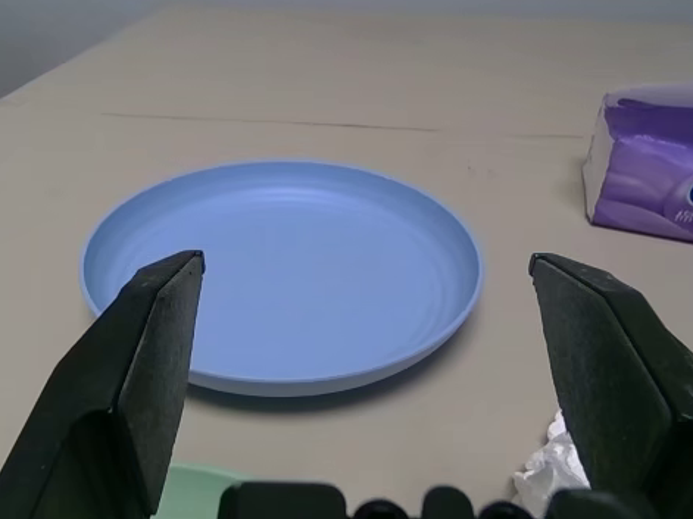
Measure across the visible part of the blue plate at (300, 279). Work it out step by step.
Physical size: about 17.4 cm
Edges: (81, 279), (481, 279)
Apparent size = 481 - 81 = 400 px
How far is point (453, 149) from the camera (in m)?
0.454
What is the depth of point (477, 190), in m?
0.391
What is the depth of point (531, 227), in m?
0.347
